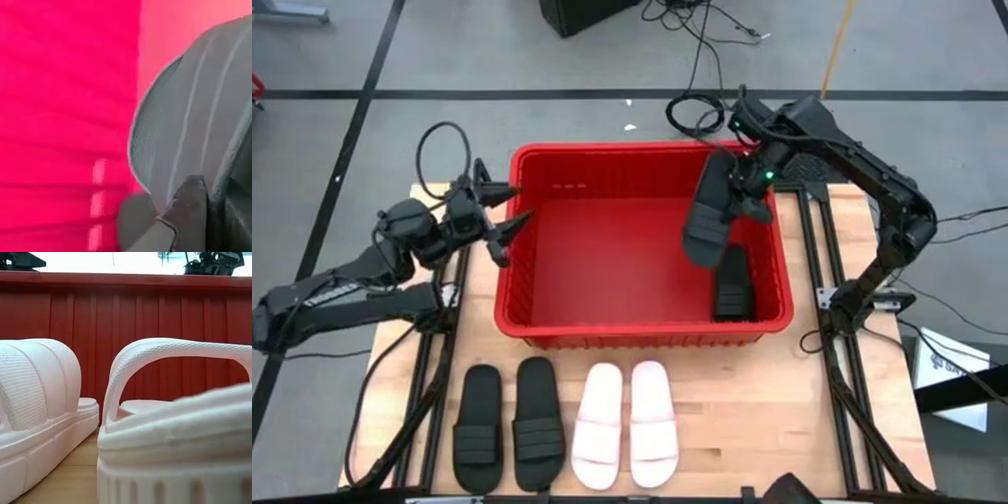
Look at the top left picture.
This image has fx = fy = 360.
What's the depth of the red bin seen at <53, 115> in this frame? Answer in m. Number only.
0.300
Need depth of point <242, 189> from the camera. Answer in m. Number only.
0.091
How far does the camera sit from point <131, 10>? Answer in m. Number only.
0.385
Need depth of point <177, 196> from the camera. Answer in m. Number only.
0.087
How far back from the lens is point <94, 84>? Answer in m. Number only.
0.336
I'd like the distance from the camera to point <77, 117>. Answer in m. Number only.
0.316
